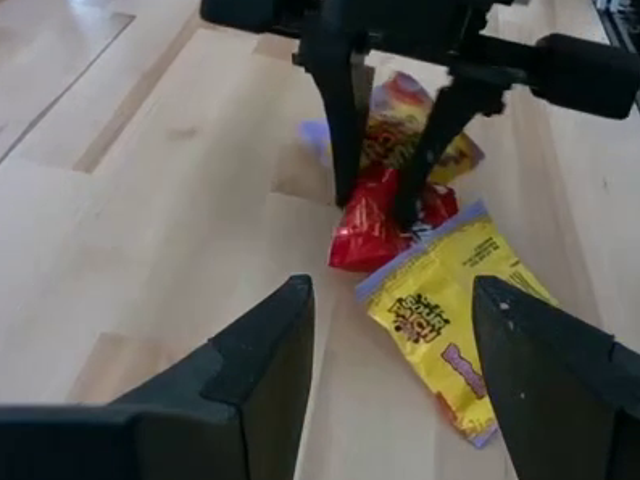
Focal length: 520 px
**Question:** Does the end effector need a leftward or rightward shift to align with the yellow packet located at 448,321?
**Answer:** Right.

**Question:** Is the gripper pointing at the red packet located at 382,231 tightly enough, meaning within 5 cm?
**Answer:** Yes.

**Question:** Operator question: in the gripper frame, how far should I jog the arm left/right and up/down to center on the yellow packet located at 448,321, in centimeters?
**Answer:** 3.0 cm to the right and 6.0 cm down.

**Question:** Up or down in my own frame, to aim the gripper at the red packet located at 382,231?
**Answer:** Down.

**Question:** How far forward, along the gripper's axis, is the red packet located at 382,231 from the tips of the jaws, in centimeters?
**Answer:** Around 12.2 cm.

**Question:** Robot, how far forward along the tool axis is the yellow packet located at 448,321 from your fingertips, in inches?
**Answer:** Around 3.4 in.

